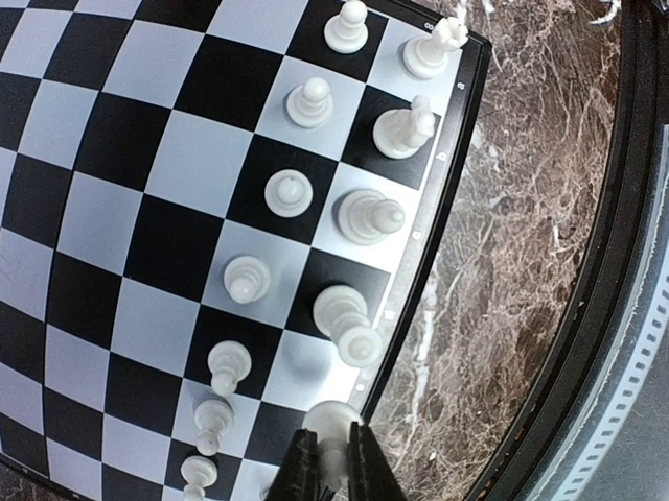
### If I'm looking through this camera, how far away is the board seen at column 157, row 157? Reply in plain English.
Somewhere near 11.4 cm.

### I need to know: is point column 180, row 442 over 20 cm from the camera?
no

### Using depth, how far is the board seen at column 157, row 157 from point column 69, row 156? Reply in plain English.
Roughly 3.8 cm.

